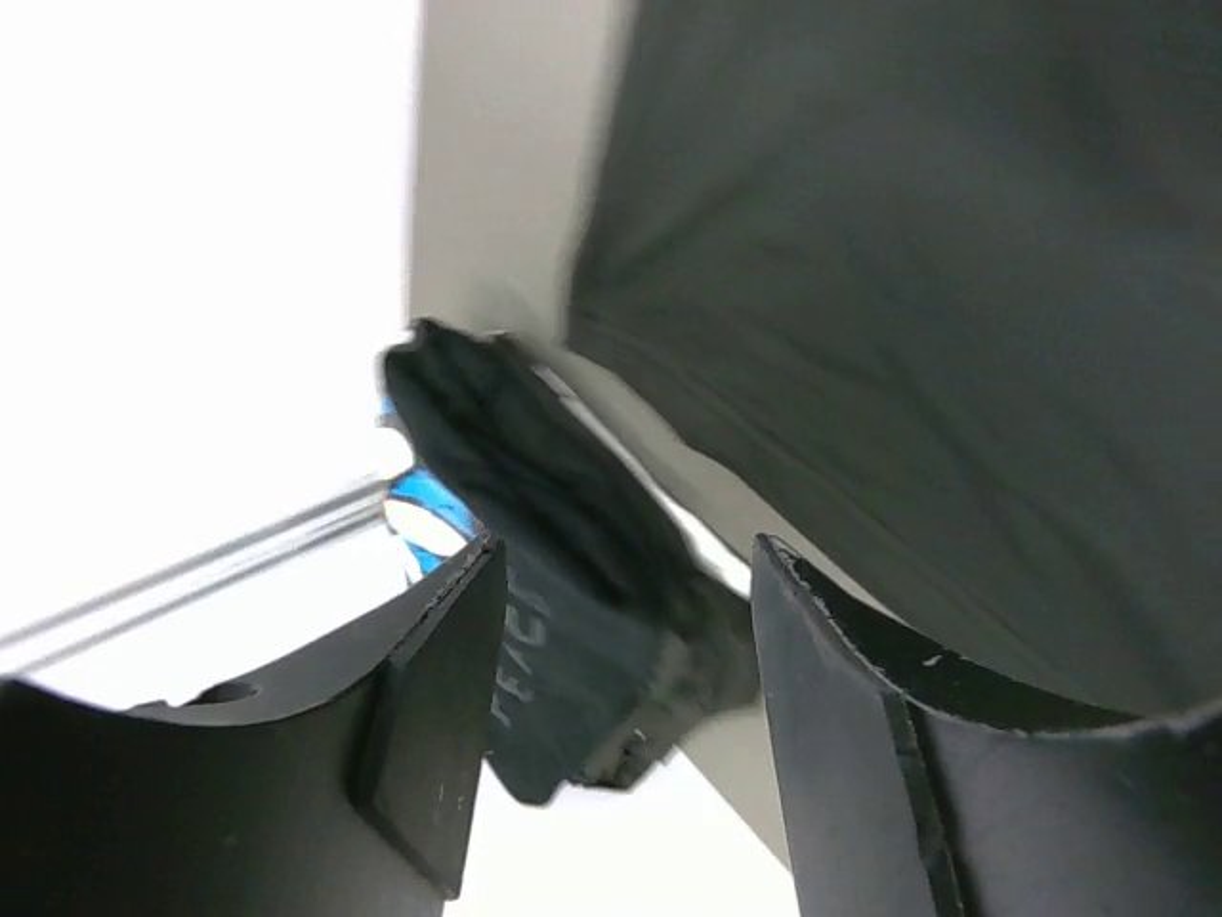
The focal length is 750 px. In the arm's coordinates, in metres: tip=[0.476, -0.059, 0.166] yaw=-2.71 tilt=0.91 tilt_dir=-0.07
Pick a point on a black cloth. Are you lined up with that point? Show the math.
Black cloth: at (625, 644)
Where the gripper would land if lowered vertically: (970, 380)
Error right in the picture ≈ -0.108 m
Error up in the picture ≈ -0.148 m
Picture right, in the arm's axes = (cos(yaw), sin(yaw)) = (cos(-2.71), sin(-2.71)) = (-0.908, -0.418)
Picture up, in the arm's axes = (-sin(yaw), cos(yaw)) = (0.418, -0.908)
Move = error right × picture right + error up × picture up = -0.108 × (-0.908, -0.418) + (-0.148) × (0.418, -0.908) = (0.036, 0.180) m
Goal = tip + move = (0.476, -0.059) + (0.036, 0.180) = (0.512, 0.121) m
Distance to move = √(0.036² + 0.180²) = 0.184 m
Lined up (within 0.02 m)? 0.184 ≥ 0.02, so no
